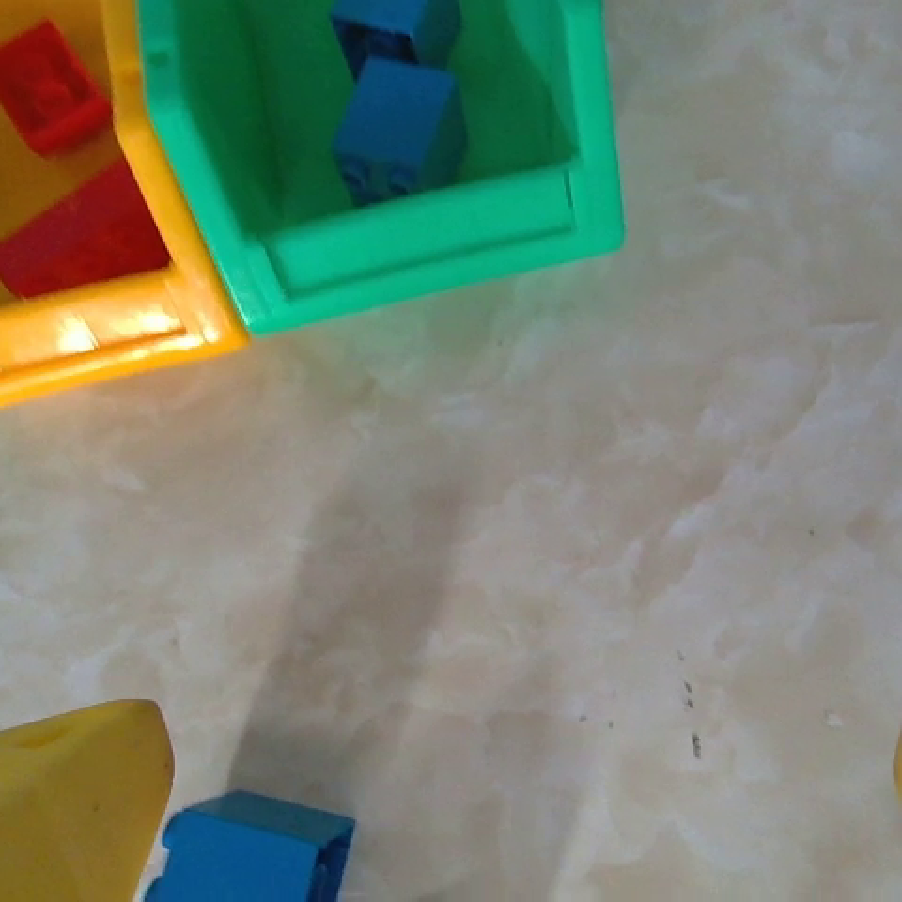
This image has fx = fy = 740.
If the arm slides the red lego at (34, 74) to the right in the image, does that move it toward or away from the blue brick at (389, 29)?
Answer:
toward
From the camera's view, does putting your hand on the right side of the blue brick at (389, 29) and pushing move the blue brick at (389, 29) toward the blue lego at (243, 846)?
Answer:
yes
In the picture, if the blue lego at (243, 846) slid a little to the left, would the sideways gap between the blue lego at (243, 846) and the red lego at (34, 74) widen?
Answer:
no
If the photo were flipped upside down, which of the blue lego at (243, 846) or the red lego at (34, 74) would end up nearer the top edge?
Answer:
the blue lego
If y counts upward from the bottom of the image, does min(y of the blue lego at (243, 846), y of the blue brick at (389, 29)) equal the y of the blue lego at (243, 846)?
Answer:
yes
